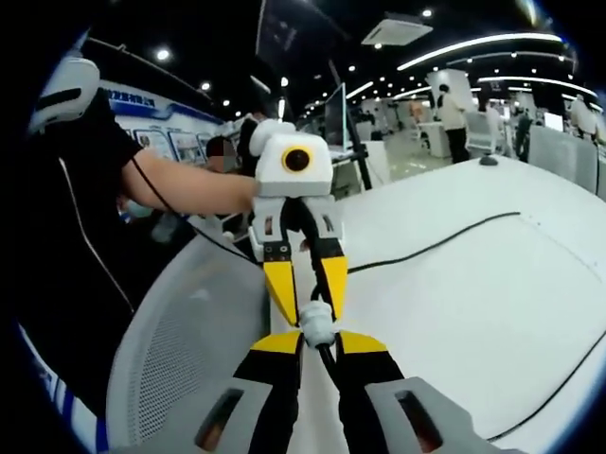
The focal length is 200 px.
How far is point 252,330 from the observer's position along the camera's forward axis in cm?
29.1

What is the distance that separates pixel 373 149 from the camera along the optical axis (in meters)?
1.946

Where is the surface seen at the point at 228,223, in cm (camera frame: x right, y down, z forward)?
(-66.3, -9.2, 153.0)

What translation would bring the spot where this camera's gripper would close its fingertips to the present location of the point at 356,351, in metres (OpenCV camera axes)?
(0.017, -0.007, -0.045)

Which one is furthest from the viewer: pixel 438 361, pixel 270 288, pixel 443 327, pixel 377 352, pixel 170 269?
pixel 170 269

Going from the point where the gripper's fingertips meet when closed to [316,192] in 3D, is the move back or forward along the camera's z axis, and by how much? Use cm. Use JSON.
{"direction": "forward", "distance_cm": 8.1}

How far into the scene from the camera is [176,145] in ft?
7.092

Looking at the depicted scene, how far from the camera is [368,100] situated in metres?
4.619

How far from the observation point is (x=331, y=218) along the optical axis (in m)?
0.190

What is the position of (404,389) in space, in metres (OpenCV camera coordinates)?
(0.031, 0.051, 0.046)

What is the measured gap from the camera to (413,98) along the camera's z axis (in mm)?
4246

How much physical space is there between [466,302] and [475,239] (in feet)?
0.536

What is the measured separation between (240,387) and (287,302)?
8.0cm

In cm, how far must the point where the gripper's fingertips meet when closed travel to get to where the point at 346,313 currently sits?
16.9

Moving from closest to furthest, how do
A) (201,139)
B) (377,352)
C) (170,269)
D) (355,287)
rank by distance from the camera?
(377,352)
(170,269)
(355,287)
(201,139)

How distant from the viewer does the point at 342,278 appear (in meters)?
0.145

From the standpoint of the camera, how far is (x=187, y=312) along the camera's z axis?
0.228 m

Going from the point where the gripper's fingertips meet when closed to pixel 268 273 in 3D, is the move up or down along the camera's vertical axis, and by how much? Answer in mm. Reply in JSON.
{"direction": "up", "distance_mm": 34}

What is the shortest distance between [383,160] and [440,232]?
6.302 feet

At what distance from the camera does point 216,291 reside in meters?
0.296

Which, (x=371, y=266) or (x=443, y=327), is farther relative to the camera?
(x=371, y=266)

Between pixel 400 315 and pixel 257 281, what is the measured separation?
0.912ft

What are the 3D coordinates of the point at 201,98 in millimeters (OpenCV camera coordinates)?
(-2050, -2557, 2697)

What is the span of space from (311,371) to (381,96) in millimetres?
6327

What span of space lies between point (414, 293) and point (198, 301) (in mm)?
324

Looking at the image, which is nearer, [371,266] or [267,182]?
[267,182]

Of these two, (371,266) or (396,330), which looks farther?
(371,266)
